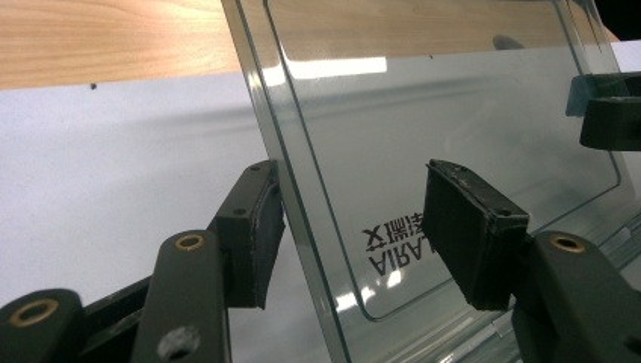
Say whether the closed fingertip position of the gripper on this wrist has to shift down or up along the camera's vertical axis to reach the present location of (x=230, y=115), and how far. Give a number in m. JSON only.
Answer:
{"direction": "up", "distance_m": 0.037}

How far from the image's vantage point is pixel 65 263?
0.104 m

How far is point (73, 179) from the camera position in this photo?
0.117 meters

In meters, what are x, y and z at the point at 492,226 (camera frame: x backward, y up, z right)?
(-0.071, -0.010, 0.038)

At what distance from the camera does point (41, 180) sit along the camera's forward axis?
113mm

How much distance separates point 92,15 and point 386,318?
0.214 metres

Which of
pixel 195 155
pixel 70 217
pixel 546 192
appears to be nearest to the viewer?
pixel 70 217

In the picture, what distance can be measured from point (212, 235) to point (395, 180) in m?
0.109

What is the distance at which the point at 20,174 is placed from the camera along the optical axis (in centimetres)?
11.2

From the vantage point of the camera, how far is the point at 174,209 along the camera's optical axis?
0.123m

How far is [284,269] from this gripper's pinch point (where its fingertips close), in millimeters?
32

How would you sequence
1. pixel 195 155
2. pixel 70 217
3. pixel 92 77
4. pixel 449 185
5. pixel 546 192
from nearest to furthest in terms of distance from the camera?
1. pixel 449 185
2. pixel 70 217
3. pixel 195 155
4. pixel 92 77
5. pixel 546 192

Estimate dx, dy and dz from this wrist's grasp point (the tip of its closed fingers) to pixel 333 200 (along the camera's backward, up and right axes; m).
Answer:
(-0.024, -0.002, -0.005)

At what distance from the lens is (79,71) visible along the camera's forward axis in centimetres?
16.0

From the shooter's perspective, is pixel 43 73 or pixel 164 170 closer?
pixel 164 170

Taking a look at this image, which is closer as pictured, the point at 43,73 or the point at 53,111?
the point at 53,111

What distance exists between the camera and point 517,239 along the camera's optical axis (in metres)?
0.070

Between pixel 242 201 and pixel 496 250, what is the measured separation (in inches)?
2.35

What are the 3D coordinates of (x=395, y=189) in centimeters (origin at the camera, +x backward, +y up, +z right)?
(-15.7, -0.4, 3.7)

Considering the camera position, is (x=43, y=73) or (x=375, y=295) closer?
(x=375, y=295)

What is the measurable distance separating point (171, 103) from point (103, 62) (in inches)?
2.25

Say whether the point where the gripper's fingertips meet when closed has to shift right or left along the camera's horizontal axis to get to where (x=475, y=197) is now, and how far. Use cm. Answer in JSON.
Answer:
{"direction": "right", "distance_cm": 2.7}

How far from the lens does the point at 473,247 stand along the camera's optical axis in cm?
7.7

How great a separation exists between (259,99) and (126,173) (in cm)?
6.8

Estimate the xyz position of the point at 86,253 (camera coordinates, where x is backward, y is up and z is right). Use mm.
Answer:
(-107, -24, -77)

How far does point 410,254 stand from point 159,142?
0.112 meters

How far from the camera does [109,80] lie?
0.163 meters
